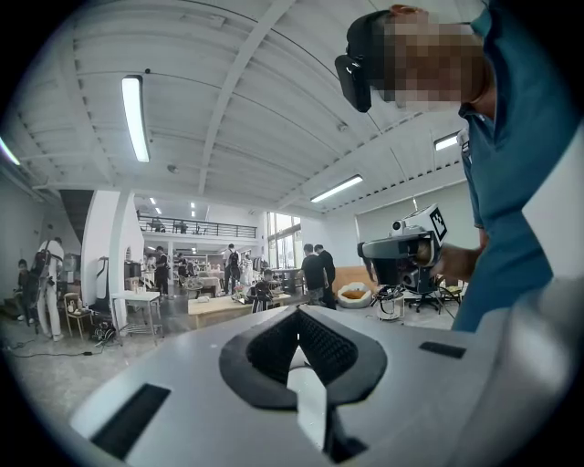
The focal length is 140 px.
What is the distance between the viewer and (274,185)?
112.33 inches

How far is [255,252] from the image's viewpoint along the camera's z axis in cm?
554.6

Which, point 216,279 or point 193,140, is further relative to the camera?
point 216,279

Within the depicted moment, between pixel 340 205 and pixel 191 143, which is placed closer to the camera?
pixel 191 143

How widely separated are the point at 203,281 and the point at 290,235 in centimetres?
343.6

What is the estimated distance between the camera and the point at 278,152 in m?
1.918

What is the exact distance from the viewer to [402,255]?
18.7cm

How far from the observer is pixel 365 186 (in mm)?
3089

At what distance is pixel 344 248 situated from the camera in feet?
13.851

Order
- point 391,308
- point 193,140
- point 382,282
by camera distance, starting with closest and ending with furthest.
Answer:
point 382,282
point 193,140
point 391,308

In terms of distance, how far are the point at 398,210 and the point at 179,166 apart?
4.910 meters

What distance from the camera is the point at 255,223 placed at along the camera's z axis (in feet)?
17.934

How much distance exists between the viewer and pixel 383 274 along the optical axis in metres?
0.230

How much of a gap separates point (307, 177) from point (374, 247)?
269.9 centimetres

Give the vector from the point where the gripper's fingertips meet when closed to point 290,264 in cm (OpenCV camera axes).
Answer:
(-13.1, 109.9, 525.6)

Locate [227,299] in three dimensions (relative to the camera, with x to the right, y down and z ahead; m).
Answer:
(-0.990, 0.972, 1.843)

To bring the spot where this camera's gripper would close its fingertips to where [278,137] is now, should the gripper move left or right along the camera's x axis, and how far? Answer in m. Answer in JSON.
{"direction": "left", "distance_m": 0.210}

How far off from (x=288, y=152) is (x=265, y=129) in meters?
0.555

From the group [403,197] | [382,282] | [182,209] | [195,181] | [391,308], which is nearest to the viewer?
[382,282]

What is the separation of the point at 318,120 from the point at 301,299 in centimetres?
398.1

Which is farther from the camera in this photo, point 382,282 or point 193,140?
point 193,140

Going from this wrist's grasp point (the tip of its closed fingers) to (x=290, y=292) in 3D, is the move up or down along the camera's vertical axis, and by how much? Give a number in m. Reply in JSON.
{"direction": "down", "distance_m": 1.903}

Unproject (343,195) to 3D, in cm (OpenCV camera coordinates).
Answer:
(136.5, -108.2, 358.3)

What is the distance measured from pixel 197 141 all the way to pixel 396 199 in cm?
429.2

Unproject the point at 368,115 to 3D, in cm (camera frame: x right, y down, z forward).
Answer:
(91.7, -147.9, 125.6)

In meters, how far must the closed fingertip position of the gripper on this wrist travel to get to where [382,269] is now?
0.198

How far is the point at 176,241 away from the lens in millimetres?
4003
